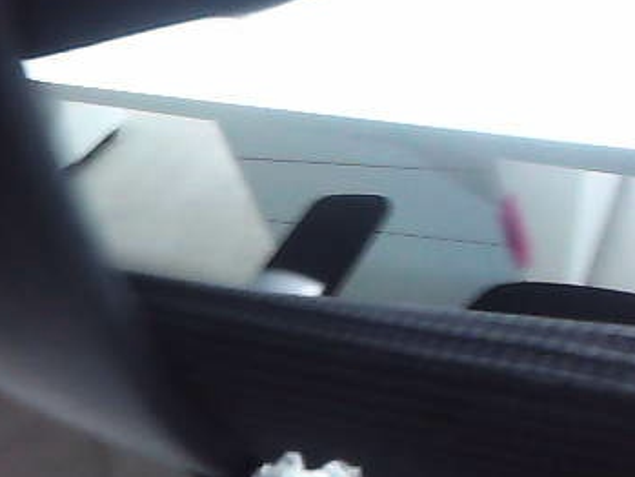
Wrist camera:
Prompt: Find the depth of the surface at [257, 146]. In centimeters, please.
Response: about 117.9 centimeters

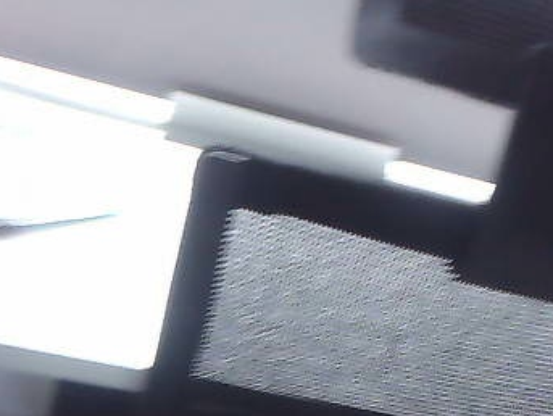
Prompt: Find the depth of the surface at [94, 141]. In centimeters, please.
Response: about 103.0 centimeters

